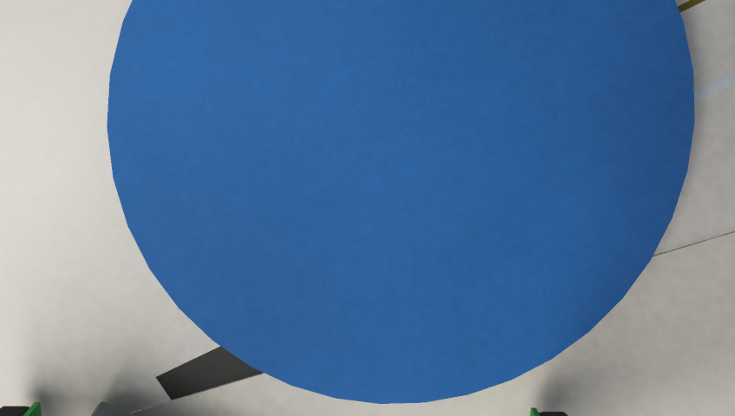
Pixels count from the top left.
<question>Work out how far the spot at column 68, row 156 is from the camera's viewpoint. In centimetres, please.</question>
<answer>11.2</answer>
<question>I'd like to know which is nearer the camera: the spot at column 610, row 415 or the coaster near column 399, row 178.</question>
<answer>coaster near column 399, row 178</answer>
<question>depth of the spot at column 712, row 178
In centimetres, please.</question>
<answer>11.9</answer>
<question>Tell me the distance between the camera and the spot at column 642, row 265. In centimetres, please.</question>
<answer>11.9</answer>
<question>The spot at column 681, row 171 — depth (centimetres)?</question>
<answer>11.4</answer>
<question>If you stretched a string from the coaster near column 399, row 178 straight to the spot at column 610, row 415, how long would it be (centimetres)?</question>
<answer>7.1</answer>
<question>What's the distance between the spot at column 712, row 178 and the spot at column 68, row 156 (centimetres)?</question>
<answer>12.0</answer>
